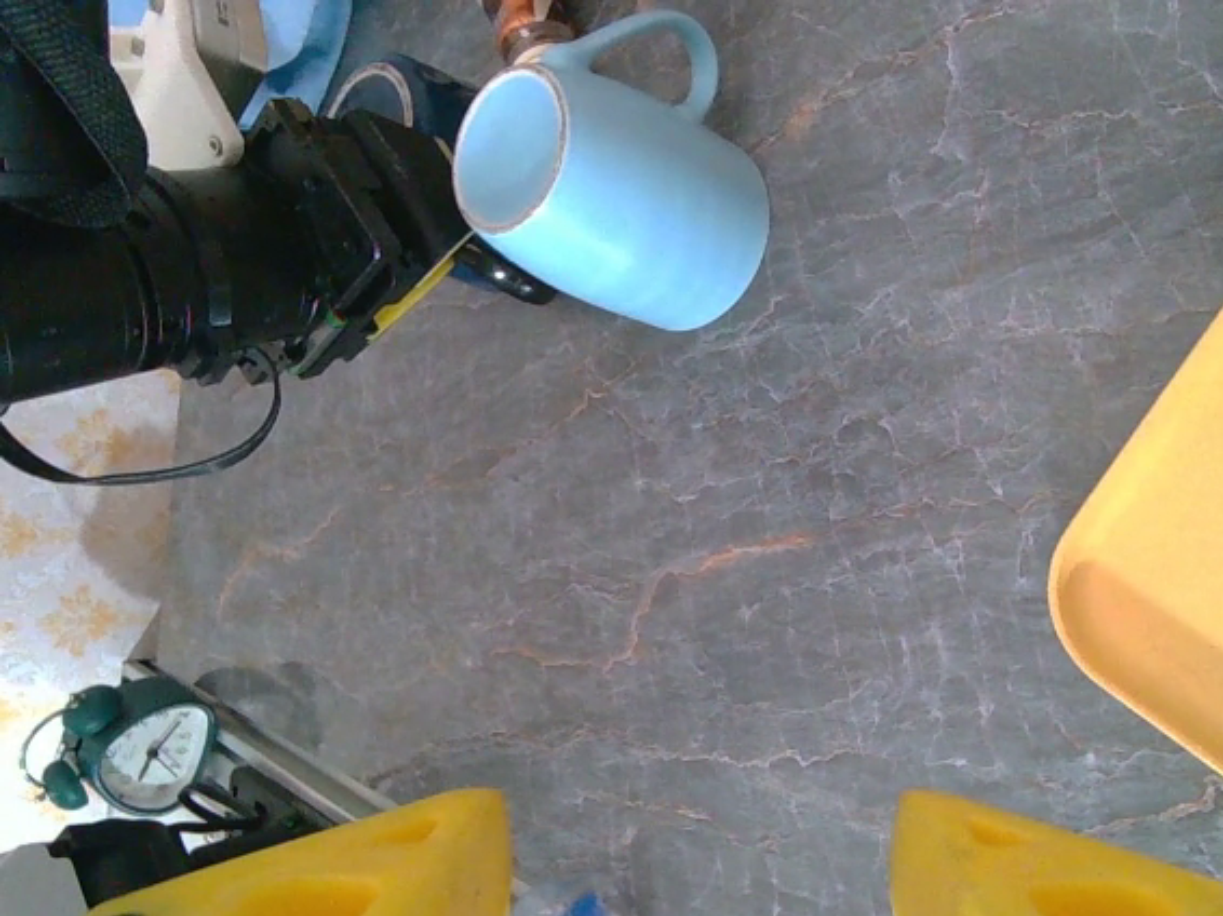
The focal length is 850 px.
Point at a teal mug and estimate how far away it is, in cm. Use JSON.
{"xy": [597, 184], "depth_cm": 27.8}
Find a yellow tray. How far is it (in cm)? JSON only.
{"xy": [1217, 571], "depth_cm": 24.6}
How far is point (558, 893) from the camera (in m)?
0.371
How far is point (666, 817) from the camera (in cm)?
36.8
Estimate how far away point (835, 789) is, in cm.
32.1
